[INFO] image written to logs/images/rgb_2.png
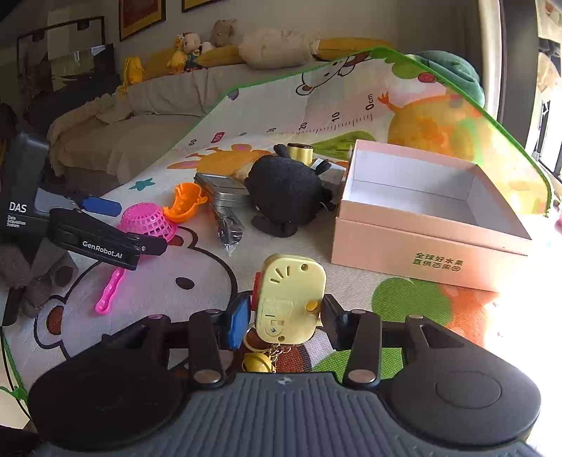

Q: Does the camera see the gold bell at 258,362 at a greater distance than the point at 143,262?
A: No
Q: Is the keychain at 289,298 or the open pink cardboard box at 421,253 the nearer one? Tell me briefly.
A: the keychain
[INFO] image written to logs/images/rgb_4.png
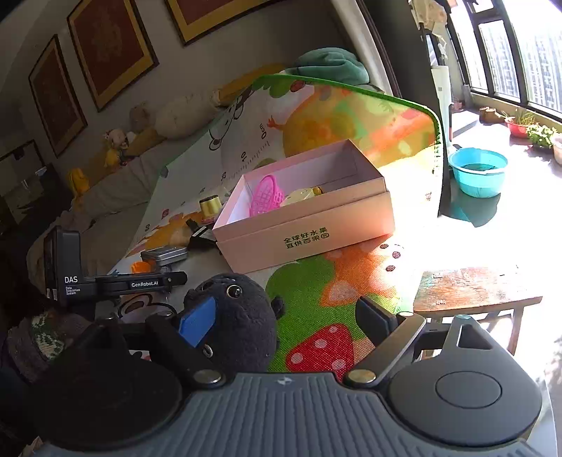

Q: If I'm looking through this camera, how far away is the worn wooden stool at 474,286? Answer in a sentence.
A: The worn wooden stool at 474,286 sits about 488 mm away.
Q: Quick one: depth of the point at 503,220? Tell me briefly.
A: 892 mm.
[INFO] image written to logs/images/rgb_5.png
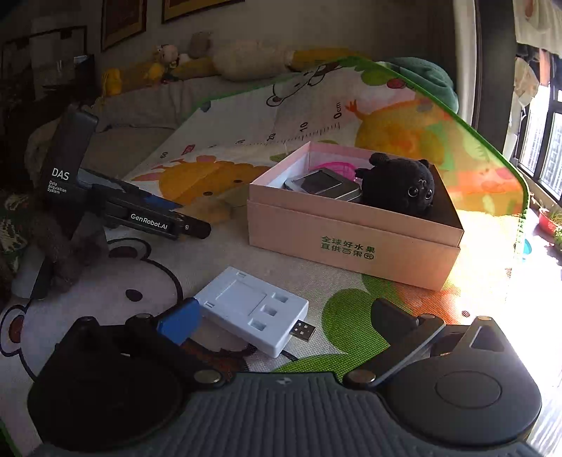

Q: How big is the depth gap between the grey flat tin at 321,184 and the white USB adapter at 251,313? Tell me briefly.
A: Estimated 111 mm.
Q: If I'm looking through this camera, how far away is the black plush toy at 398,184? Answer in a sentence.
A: The camera is 234 mm from the black plush toy at 398,184.
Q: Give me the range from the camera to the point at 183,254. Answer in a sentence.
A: The point at 183,254 sits about 265 mm away.
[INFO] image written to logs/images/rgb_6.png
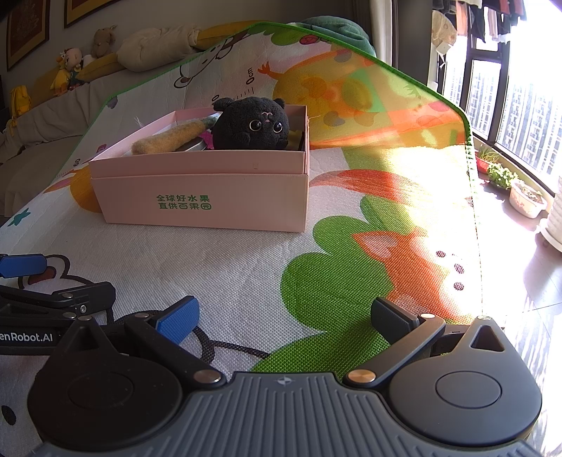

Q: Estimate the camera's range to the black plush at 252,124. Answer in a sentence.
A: It's roughly 213 mm from the lens.
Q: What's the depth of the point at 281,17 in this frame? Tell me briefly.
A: Estimated at 963 mm.
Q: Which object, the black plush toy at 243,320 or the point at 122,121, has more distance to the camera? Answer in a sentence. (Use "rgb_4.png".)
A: That's the point at 122,121.
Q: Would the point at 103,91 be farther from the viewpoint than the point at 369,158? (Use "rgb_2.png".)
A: Yes
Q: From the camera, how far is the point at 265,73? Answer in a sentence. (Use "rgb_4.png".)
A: I'd estimate 1101 mm.
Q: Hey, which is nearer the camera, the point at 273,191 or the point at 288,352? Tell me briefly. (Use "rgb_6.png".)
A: Should be the point at 288,352.
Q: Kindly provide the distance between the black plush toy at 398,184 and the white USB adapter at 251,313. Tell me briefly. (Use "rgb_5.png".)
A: About 179 mm apart.
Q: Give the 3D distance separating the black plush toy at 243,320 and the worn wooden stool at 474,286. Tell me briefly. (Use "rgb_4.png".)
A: 595 mm
